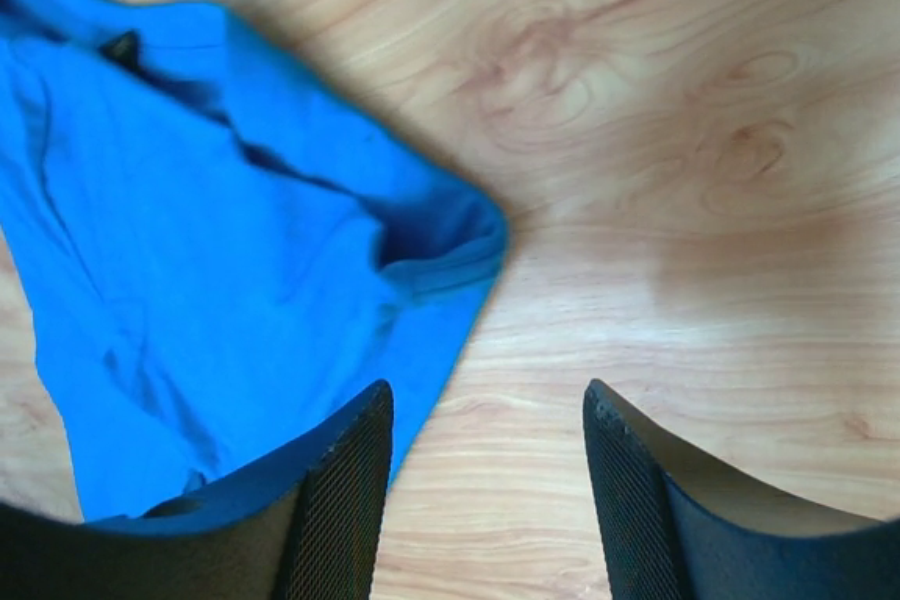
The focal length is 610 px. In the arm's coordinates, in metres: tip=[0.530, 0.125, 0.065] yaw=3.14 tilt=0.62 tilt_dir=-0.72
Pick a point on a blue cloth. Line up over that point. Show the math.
Blue cloth: at (238, 253)
Spot straight below the gripper: (556, 323)
Offset right in the image ≈ -0.114 m
Offset up in the image ≈ 0.008 m
Image right, in the arm's axes = (cos(yaw), sin(yaw)) = (cos(3.14), sin(3.14)) = (-1.000, 0.002)
Image up, in the arm's axes = (-sin(yaw), cos(yaw)) = (-0.002, -1.000)
Move = offset right * image right + offset up * image up = -0.114 * (-1.000, 0.002) + 0.008 * (-0.002, -1.000) = (0.114, -0.008) m
New position = tip + move = (0.530, 0.125) + (0.114, -0.008) = (0.644, 0.117) m
Length of the move = sqrt(0.114^2 + (-0.008)^2) = 0.114 m
Lined up before moving (within 0.02 m)? 0.114 >= 0.02, so no
